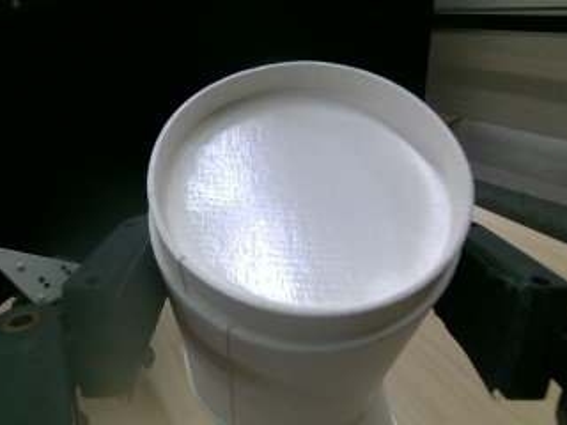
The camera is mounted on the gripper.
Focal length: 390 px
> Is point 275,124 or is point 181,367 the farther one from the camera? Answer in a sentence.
The farther one is point 181,367.
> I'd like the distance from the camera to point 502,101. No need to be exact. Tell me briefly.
About 1.55 metres from the camera.
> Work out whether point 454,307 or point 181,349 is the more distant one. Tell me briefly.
Point 181,349.
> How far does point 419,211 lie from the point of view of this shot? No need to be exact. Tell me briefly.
0.08 metres or so.
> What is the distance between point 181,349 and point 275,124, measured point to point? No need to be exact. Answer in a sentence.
It comes to 0.42 metres.
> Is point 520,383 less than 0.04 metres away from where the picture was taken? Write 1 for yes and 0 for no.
0
